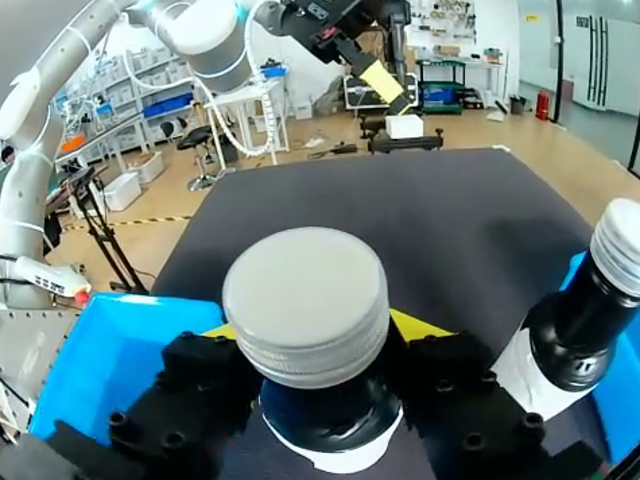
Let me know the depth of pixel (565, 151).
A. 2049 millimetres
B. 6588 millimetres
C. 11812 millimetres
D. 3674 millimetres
A
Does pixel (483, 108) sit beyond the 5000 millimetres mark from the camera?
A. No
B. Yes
A
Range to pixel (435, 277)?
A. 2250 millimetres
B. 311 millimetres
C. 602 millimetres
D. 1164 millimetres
B
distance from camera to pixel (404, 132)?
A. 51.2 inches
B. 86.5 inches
B
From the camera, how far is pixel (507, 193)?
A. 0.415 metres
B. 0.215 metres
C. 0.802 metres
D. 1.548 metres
A
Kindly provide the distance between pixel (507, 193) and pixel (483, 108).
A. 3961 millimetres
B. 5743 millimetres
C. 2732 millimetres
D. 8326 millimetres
A
